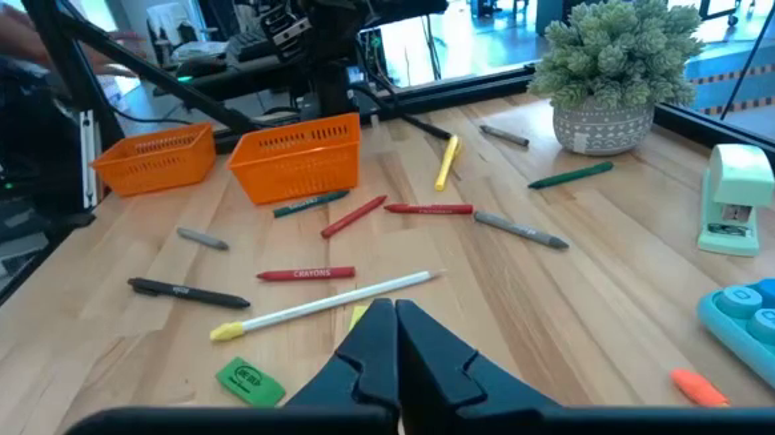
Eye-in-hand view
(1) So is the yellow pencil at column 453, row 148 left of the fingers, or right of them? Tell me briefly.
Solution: Right, no doubt.
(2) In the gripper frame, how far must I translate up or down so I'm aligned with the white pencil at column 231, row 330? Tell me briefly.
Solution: 11.7 centimetres down relative to the gripper axis.
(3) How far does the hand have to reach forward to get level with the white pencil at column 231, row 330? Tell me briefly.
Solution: Roughly 17.9 centimetres.
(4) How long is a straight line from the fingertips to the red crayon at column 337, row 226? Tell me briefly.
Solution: About 31.6 centimetres from the red crayon at column 337, row 226.
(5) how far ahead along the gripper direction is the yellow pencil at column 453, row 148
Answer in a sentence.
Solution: I'd say 43.2 centimetres.
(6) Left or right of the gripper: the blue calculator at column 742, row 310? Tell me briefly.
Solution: Right, that's it.
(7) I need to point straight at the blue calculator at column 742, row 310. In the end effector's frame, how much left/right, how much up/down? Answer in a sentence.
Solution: You'd move 19.7 centimetres right and 5.8 centimetres down.
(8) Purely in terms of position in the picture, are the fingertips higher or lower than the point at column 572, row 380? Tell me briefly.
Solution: The fingertips are higher in the picture.
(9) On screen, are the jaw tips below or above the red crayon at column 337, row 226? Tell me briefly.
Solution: In the photo, the jaw tips are below the red crayon at column 337, row 226.
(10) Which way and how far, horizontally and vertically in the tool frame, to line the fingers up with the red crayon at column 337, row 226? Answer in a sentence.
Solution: You'd move 2.8 centimetres left and 7.8 centimetres down.
